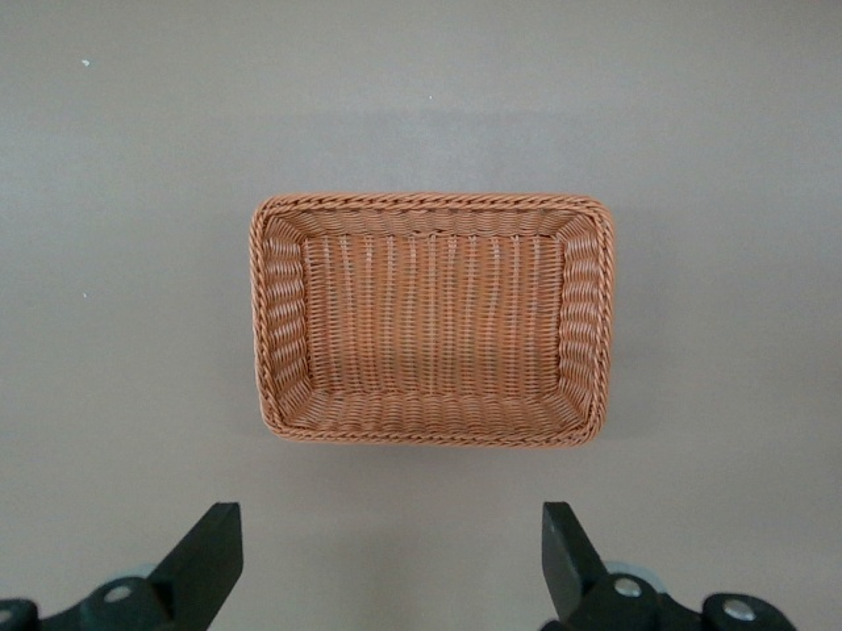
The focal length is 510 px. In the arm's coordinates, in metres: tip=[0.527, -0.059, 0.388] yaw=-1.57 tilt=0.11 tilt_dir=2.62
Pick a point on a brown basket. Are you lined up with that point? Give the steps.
Brown basket: pixel (440, 318)
Going straight down, the gripper lands at: (435, 311)
Error right in the picture ≈ 0.005 m
Error up in the picture ≈ -0.008 m
Picture right, in the arm's axes = (cos(yaw), sin(yaw)) = (cos(-1.57), sin(-1.57)) = (0.001, -1.000)
Picture up, in the arm's axes = (-sin(yaw), cos(yaw)) = (1.000, 0.001)
Move = error right * picture right + error up * picture up = 0.005 * (0.001, -1.000) + (-0.008) * (1.000, 0.001) = (-0.008, -0.005) m
Target = tip + move = (0.527, -0.059) + (-0.008, -0.005) = (0.519, -0.064) m
Length of the move = sqrt((-0.008)^2 + (-0.005)^2) = 0.009 m
Lined up (within 0.02 m)? 0.009 < 0.02, so yes
